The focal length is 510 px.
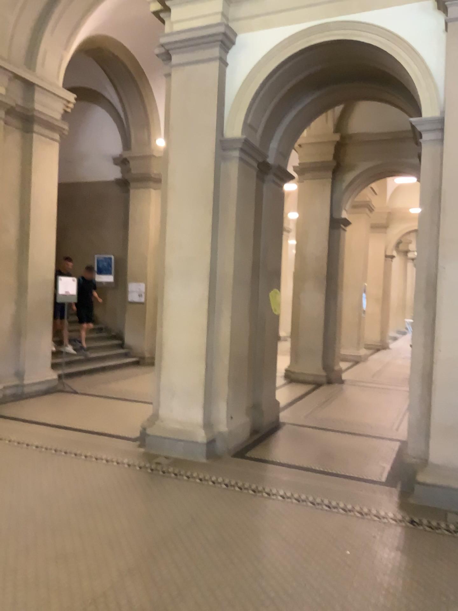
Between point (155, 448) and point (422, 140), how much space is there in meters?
3.74

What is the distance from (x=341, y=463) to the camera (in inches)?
193

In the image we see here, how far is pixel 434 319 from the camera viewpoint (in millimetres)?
4367

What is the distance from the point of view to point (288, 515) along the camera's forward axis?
12.4 feet

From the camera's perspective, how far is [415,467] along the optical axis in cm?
432

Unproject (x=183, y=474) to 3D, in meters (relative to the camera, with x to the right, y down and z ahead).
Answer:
(-0.39, 1.54, 4.47)

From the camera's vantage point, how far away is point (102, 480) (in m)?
4.27

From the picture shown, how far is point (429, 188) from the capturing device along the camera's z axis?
14.5 ft

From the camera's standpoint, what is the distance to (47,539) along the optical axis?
128 inches

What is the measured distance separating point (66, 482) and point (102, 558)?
1.25 meters

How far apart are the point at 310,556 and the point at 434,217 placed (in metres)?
2.89

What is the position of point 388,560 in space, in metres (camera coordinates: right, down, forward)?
(1.00, 1.63, 3.18)

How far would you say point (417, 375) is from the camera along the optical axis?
4480mm

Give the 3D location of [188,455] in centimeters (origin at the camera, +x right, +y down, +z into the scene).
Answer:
(-38, 149, 487)

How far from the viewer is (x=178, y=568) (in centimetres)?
300
